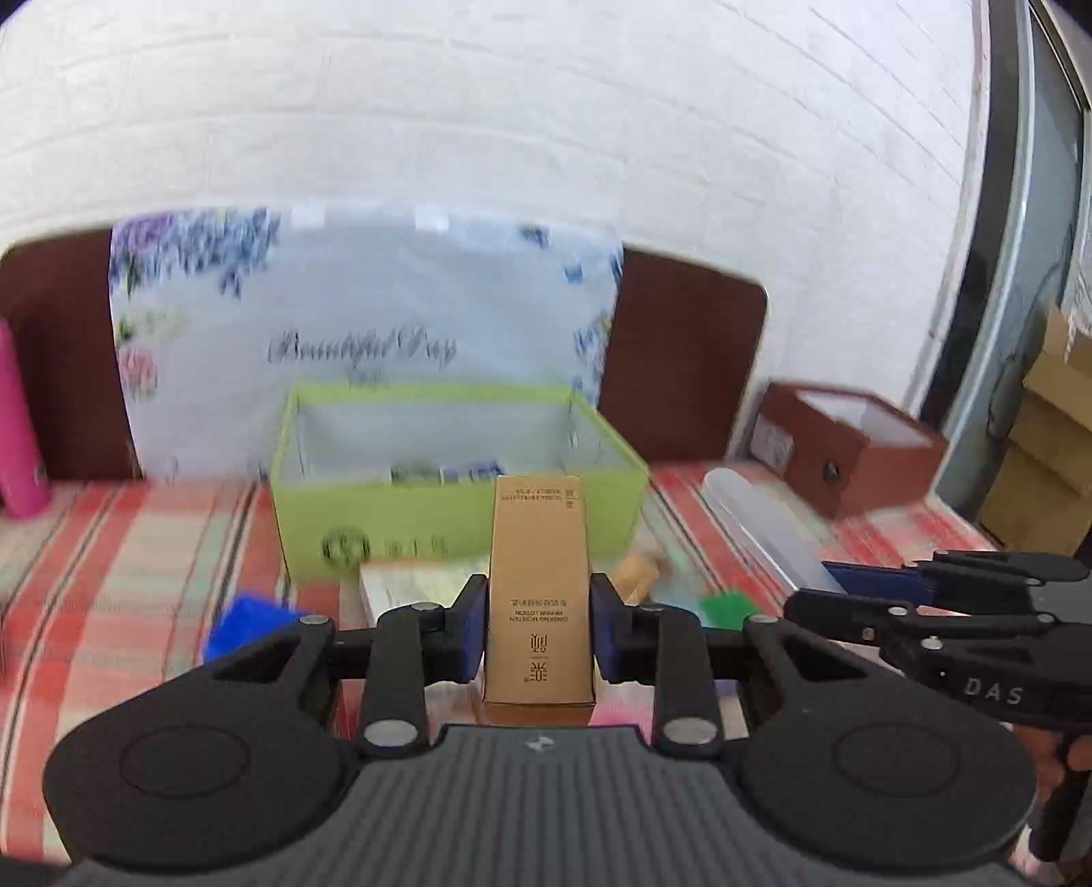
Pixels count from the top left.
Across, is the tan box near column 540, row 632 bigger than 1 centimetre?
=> Yes
